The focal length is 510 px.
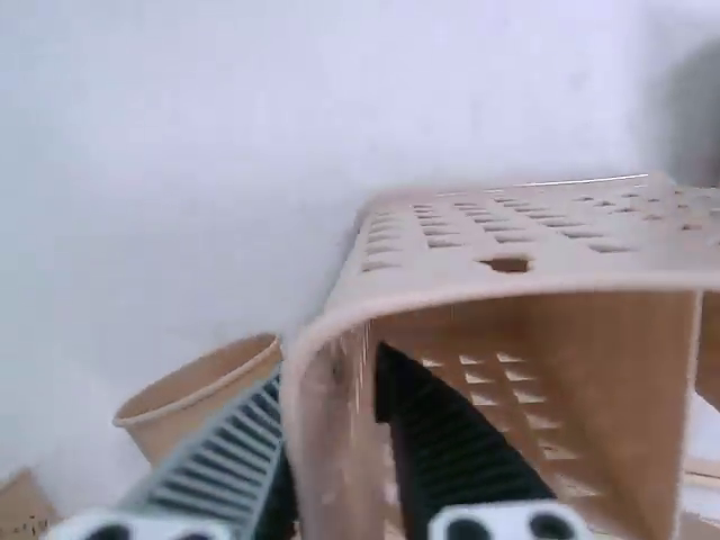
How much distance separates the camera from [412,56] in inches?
9.56

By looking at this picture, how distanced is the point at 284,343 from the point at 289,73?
13.2cm

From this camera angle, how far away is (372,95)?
9.63 inches

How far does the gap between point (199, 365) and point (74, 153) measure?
0.407ft

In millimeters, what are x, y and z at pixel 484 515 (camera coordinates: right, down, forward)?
(18, 35, 72)

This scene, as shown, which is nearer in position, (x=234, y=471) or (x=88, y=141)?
(x=234, y=471)

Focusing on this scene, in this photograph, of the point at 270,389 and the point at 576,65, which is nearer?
the point at 270,389

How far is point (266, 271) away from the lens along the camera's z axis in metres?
0.25

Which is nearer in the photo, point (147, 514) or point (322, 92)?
point (147, 514)

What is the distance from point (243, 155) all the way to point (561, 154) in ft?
0.50

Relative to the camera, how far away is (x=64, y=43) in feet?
0.84

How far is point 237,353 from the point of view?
0.24 metres

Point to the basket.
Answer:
(529, 242)

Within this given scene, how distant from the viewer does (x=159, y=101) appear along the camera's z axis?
25.2cm

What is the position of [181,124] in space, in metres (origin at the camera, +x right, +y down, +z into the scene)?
(-0.087, -0.073, 0.252)

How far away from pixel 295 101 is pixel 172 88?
61 millimetres

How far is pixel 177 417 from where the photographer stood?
0.18m

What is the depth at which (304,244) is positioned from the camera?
0.25 metres
